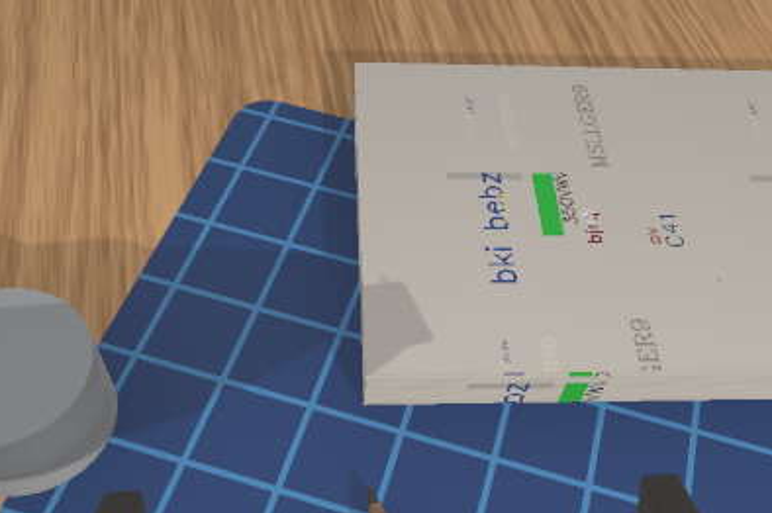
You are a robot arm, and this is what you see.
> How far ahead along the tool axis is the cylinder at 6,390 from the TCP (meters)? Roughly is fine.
roughly 0.06 m
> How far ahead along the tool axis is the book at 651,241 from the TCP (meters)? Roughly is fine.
roughly 0.13 m
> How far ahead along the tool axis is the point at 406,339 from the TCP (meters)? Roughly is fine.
roughly 0.09 m
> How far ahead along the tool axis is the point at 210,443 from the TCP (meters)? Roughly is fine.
roughly 0.07 m
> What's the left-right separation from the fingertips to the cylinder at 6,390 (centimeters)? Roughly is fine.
10 cm left
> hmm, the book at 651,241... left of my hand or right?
right
